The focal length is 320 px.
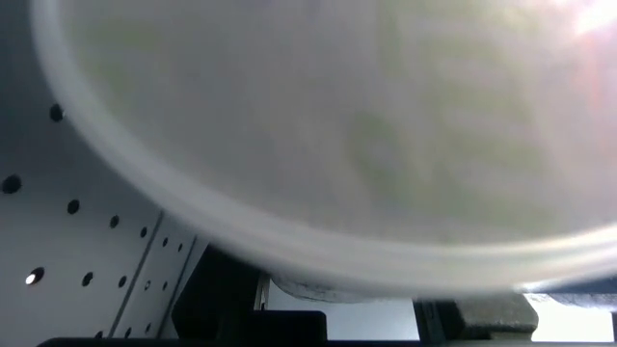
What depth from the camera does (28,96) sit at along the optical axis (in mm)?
87

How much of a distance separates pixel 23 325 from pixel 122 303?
5.3cm

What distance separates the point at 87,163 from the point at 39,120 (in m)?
0.02

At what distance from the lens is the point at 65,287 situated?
0.12m

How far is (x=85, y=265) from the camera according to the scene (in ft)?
0.42

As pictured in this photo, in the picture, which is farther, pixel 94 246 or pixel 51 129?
pixel 94 246

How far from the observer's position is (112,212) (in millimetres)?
133

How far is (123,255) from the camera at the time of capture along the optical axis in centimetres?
14.9

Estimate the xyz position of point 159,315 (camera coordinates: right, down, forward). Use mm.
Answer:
(-93, 91, 197)

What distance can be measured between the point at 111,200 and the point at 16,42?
0.215 feet

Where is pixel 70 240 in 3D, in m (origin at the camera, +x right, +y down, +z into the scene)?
(-0.087, 0.026, 0.116)

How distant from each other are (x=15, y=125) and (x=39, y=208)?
2.8cm

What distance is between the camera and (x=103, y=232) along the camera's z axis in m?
0.13

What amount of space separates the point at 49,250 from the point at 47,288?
0.02m

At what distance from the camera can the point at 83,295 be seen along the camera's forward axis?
130 mm

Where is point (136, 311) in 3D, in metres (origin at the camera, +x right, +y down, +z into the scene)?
(-0.093, 0.076, 0.171)

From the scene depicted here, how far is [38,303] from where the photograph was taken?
109 mm

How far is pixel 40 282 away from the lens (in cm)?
10.8
